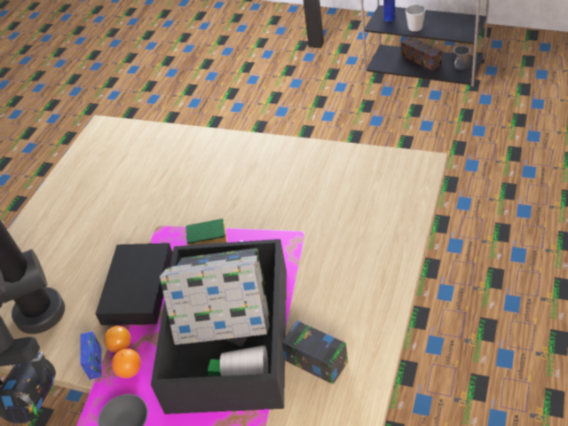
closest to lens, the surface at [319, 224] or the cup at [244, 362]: the cup at [244, 362]
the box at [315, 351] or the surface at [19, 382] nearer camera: the surface at [19, 382]
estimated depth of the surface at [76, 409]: 7.6 feet
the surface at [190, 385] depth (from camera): 4.8 feet
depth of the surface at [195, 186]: 6.8 feet
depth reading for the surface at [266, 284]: 5.8 feet
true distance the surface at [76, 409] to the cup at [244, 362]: 3.3 feet
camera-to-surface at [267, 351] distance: 5.4 feet
